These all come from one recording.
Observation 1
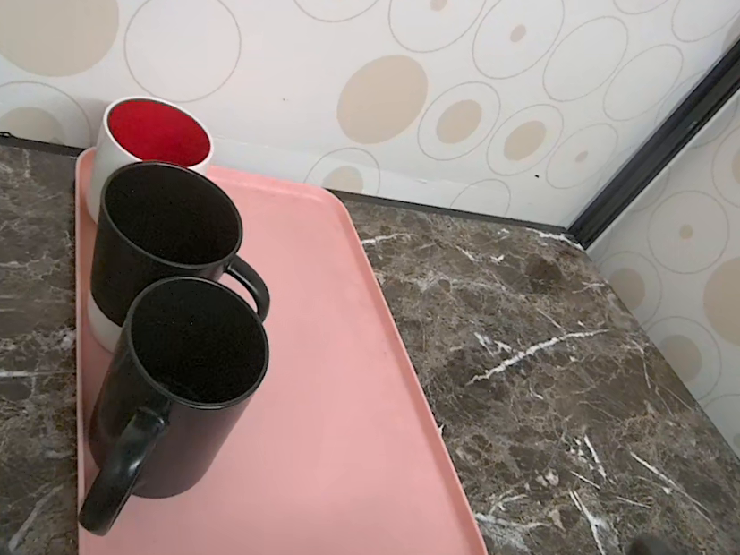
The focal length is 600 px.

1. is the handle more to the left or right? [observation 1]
Left
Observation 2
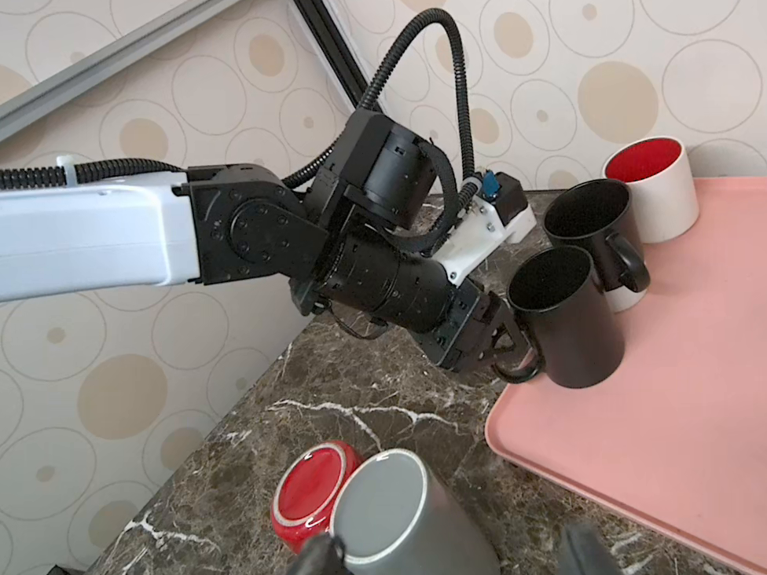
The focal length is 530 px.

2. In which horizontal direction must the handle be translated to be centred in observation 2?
Left
